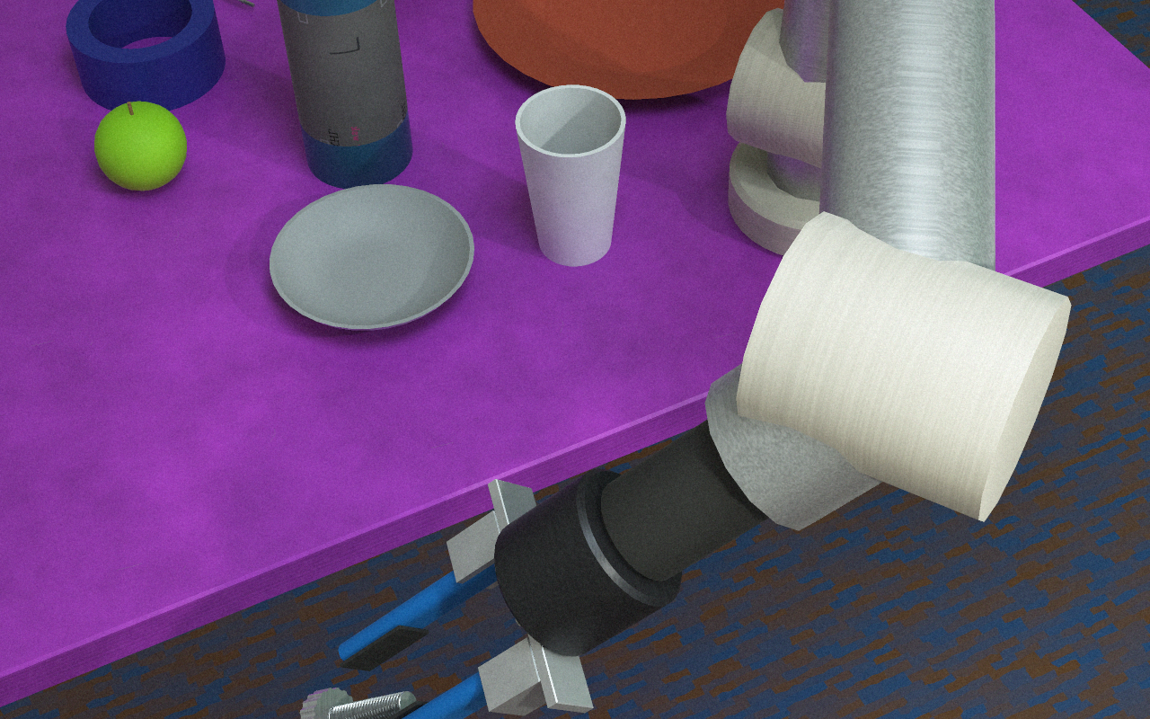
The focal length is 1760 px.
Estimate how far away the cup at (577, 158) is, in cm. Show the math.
Actual size: about 11.8 cm
Edges: (563, 86), (598, 259)
Size in the image = sqrt((598 - 563)^2 + (259 - 86)^2) = 177 px
Depth = focal length * actual size / size in the image = 1760 * 11.8 / 177 = 117.3 cm
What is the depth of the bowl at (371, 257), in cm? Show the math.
Actual size: about 13.4 cm
Edges: (269, 257), (473, 257)
Size in the image = 473 - 269 = 204 px
Depth = focal length * actual size / size in the image = 1760 * 13.4 / 204 = 115.6 cm
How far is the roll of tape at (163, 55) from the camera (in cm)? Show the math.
Actual size: about 10.8 cm
Edges: (73, 55), (224, 55)
Size in the image = 224 - 73 = 151 px
Depth = focal length * actual size / size in the image = 1760 * 10.8 / 151 = 125.9 cm
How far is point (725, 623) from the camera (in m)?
1.97
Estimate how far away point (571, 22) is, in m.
1.35
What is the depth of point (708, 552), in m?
0.72
